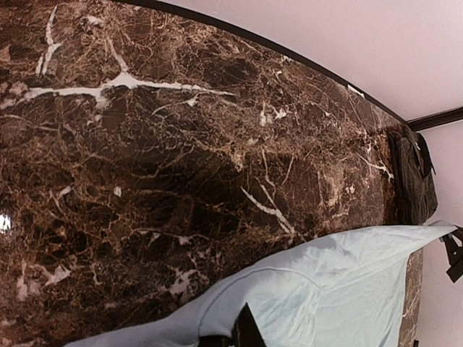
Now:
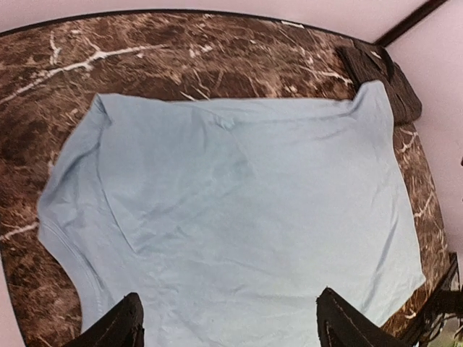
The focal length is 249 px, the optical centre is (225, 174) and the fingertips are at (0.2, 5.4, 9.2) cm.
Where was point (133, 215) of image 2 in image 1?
out of view
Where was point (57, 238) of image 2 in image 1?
out of view
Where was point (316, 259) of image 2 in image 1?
out of view
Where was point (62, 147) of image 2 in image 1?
[40, 256]
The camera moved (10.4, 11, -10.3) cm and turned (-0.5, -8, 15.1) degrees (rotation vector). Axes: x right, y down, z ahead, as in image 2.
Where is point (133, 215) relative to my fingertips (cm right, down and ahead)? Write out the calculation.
Match in image 1: out of view, so can't triangulate
Depth by eye ≈ 25.3 cm
Right of the camera ≈ -9.8 cm
Down from the camera ≈ 4.4 cm
From the fingertips = (right, down, depth) - fingertips = (-9.8, 4.4, 25.3) - (0.2, 5.4, 9.2) = (-10.0, -1.0, 16.1) cm
If I closed now, would that point be between the fingertips? no
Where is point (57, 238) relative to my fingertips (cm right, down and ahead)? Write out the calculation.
Match in image 1: out of view, so can't triangulate
Depth by eye ≈ 20.9 cm
Right of the camera ≈ -17.2 cm
Down from the camera ≈ 6.6 cm
From the fingertips = (right, down, depth) - fingertips = (-17.2, 6.6, 20.9) - (0.2, 5.4, 9.2) = (-17.4, 1.2, 11.7) cm
If I closed now, would that point be between the fingertips? no
